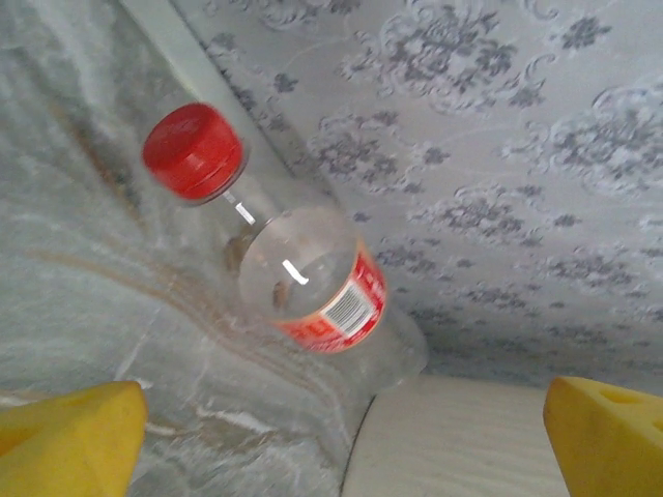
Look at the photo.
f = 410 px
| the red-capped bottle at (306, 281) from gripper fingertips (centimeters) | 8.6 |
